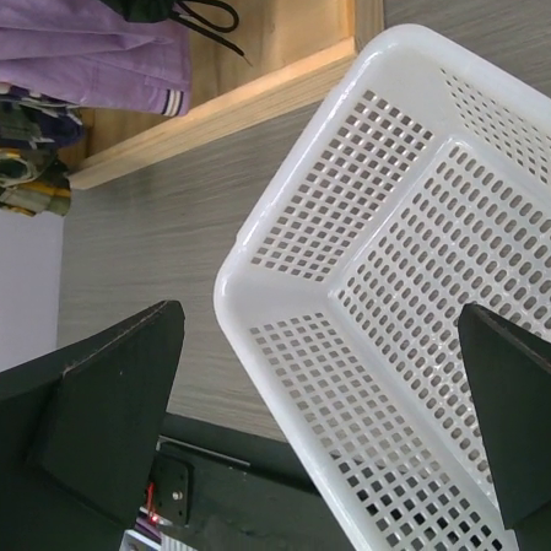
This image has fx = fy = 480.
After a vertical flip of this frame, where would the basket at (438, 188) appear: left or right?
right
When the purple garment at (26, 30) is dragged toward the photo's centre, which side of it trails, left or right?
left
